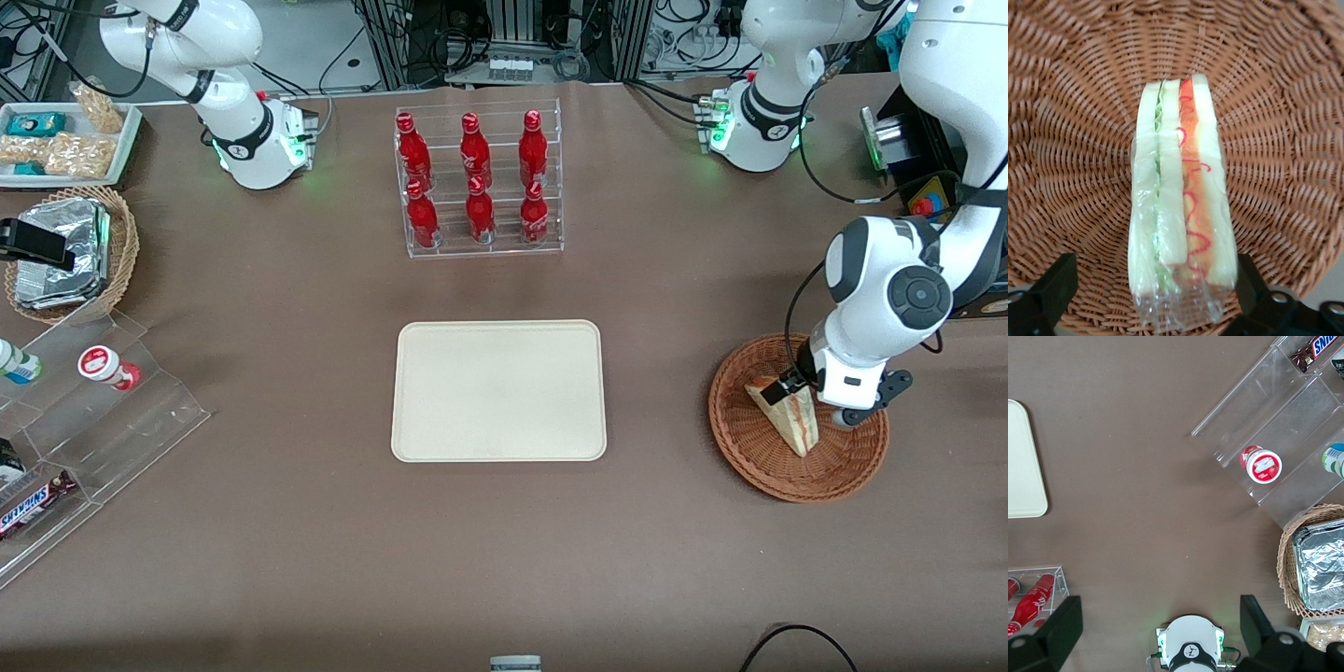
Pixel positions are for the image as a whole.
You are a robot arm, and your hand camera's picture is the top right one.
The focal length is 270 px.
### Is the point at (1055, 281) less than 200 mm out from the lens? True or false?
true

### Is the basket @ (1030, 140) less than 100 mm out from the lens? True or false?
false

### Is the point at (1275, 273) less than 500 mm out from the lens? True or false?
true

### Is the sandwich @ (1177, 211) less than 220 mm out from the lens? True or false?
true

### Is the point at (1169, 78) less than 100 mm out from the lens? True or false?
false

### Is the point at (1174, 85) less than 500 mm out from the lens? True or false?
true

